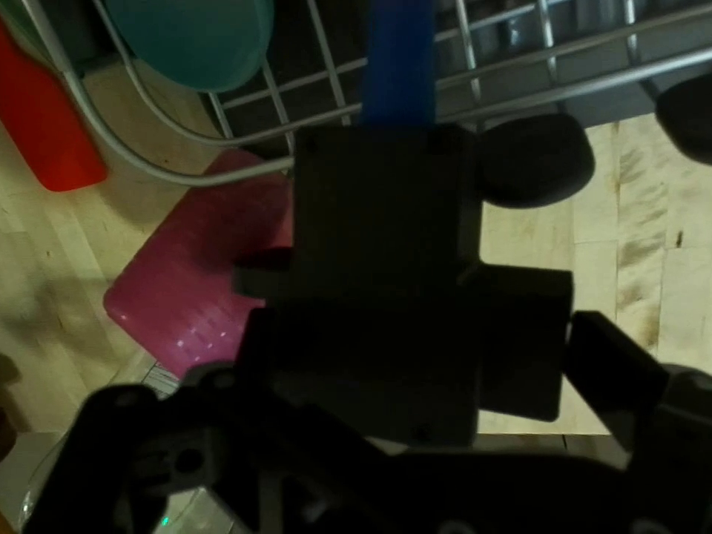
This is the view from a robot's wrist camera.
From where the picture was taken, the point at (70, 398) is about 48 cm away.
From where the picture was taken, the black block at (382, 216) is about 15 cm away.
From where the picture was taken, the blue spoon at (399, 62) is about 17 cm away.
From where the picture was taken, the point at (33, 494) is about 25 cm away.
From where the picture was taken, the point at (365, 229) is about 15 cm away.
